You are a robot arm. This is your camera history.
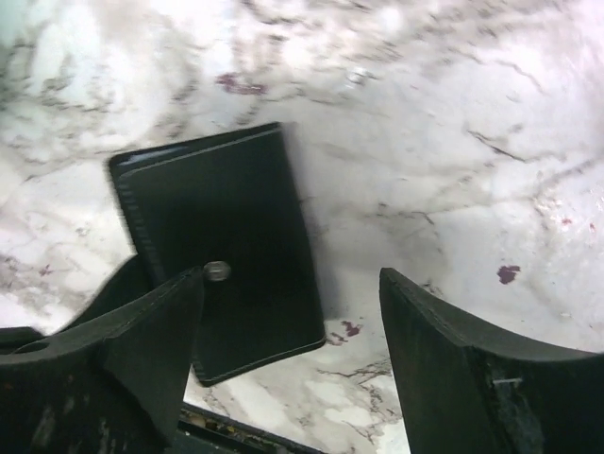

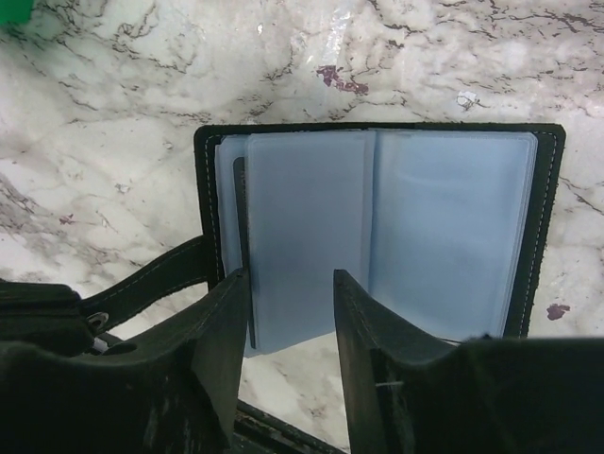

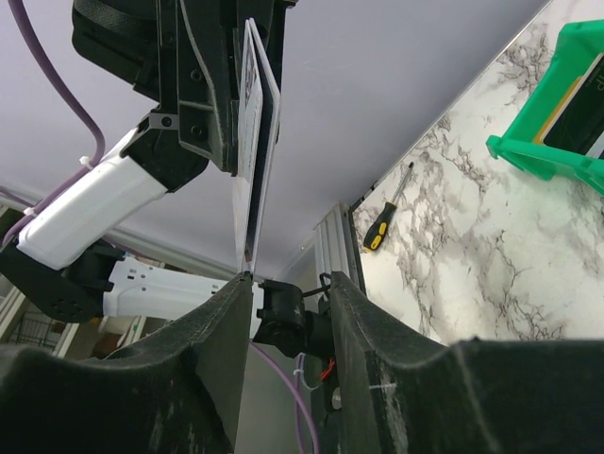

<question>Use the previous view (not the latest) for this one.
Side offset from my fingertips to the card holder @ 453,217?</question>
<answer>I need to move sideways to line up with the card holder @ 453,217, and the move is 7.2 cm to the right.</answer>
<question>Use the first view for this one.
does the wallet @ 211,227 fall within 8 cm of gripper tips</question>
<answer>yes</answer>
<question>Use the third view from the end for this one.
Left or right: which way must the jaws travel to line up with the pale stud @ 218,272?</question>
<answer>The side of the gripper that the pale stud @ 218,272 is on is the left.</answer>
